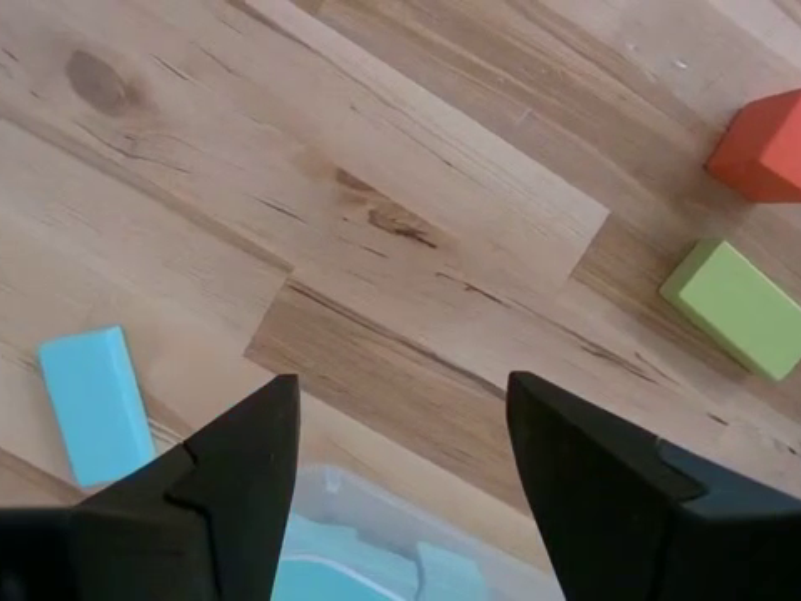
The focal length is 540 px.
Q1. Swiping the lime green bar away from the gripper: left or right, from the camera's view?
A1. Right

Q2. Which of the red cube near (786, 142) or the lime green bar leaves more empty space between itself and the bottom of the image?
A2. The red cube

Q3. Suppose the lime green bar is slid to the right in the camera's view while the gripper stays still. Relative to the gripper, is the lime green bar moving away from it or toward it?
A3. Away from it

